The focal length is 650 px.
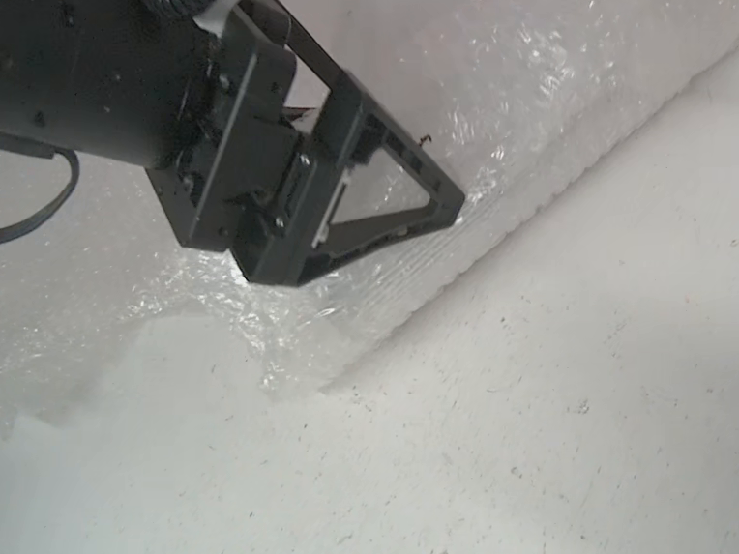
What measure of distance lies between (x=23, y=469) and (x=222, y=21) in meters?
0.289

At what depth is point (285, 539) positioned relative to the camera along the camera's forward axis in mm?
294

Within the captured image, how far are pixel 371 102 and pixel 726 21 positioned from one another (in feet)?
0.613

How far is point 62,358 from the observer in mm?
408

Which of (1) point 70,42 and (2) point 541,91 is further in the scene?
(2) point 541,91

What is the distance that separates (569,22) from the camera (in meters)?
0.293

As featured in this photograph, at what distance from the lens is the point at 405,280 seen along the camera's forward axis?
0.988ft

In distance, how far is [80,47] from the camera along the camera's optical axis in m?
0.189

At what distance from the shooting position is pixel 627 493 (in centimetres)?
23.3

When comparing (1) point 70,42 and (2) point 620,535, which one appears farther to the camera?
(2) point 620,535

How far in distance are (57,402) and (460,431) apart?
24.7 cm

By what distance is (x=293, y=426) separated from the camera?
0.314 meters

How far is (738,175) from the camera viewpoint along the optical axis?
25.7 cm

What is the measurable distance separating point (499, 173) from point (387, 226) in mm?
69

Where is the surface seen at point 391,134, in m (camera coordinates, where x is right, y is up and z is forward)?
(0.010, 0.047, 0.231)

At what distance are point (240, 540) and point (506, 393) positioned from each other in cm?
13.7

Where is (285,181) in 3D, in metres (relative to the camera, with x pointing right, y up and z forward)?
(-0.025, 0.029, 0.213)

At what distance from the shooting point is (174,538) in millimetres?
321

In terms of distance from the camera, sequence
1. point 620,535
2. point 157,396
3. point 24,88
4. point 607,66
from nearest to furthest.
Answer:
1. point 24,88
2. point 620,535
3. point 607,66
4. point 157,396

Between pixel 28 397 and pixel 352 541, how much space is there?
0.234 meters

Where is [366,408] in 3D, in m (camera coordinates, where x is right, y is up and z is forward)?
(0.001, -0.056, 0.299)

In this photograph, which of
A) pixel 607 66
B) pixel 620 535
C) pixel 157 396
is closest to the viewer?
pixel 620 535

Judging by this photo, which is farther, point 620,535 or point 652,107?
point 652,107
